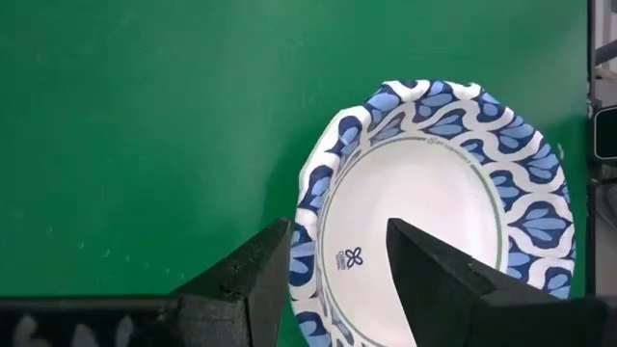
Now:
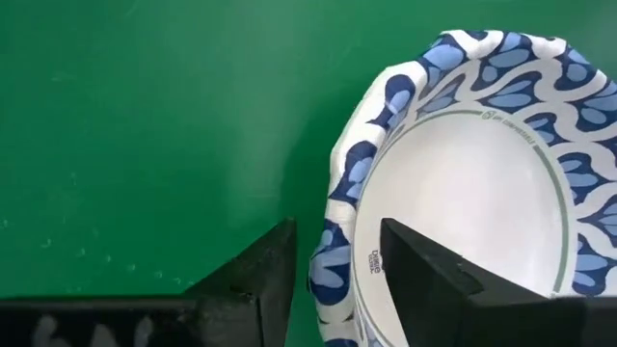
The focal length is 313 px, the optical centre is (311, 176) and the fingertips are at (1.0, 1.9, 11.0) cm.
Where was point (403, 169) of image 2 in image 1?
[364, 183]
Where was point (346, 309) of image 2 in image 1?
[311, 289]
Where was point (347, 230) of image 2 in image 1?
[311, 231]
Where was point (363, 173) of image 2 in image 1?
[323, 188]
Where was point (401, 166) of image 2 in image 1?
[363, 180]
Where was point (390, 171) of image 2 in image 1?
[353, 184]
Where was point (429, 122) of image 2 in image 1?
[383, 147]
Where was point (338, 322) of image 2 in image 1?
[305, 299]
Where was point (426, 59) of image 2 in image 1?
[369, 104]
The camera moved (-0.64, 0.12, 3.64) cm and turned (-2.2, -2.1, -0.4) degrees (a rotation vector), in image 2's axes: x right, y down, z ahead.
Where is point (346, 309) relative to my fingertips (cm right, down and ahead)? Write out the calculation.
Match in image 1: (311, 289)
Lens distortion: small
Without the rotation = (311, 289) rotated by (2.2, 2.1, 0.4) degrees = (322, 276)
Shift in y = 276 - 309 = -33 px
Pixels from centre = 276 - 176 = 100 px
Depth = (focal length * move down - pixels from centre * move ahead) / shift = (313 * 0.12 - 100 * 3.64) / (-33) = (37.56 - 364) / (-33) = -326.44 / (-33) = 9.9 cm
Right of the camera = (x - centre x) * depth / focal length = (346 - 311) * 9.9 / 313 = 1.1 cm
Down from the camera = (y - centre y) * depth / focal length = (309 - 176) * 9.9 / 313 = 4.2 cm
From the fingertips = (right, down, depth) - fingertips = (1.1, 4.2, 9.9) - (1.0, 1.9, 11.0) = (0.1, 2.3, -1.1) cm
Is that point where the fingertips would close? no
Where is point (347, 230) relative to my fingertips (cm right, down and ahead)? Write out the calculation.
Match in image 1: (311, 231)
Lens distortion: small
Without the rotation = (311, 231) rotated by (2.2, 2.1, 0.4) degrees = (322, 219)
Shift in x = 322 - 347 = -25 px
Pixels from centre = 322 - 311 = 11 px
Depth = (focal length * move right - pixels from centre * move ahead) / shift = (313 * (-0.64) - 11 * 3.64) / (-25) = (-200.32 - 40.04) / (-25) = -240.36 / (-25) = 9.6 cm
Right of the camera = (x - centre x) * depth / focal length = (347 - 311) * 9.6 / 313 = 1.1 cm
Down from the camera = (y - centre y) * depth / focal length = (230 - 176) * 9.6 / 313 = 1.7 cm
From the fingertips = (right, down, depth) - fingertips = (1.1, 1.7, 9.6) - (1.0, 1.9, 11.0) = (0.1, -0.2, -1.4) cm
Is that point where the fingertips would close? yes
